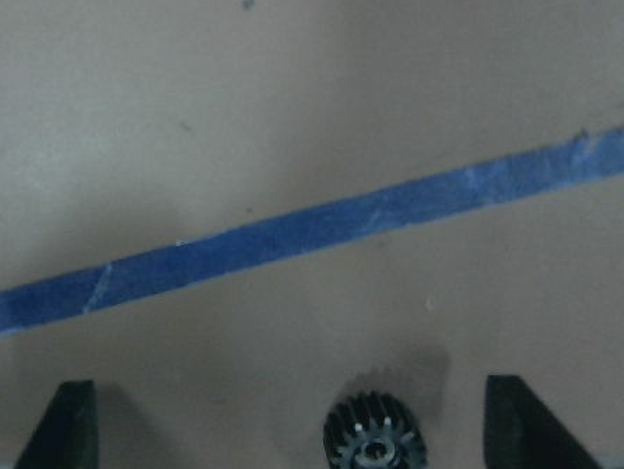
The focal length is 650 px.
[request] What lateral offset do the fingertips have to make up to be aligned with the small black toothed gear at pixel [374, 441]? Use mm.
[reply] 19 right
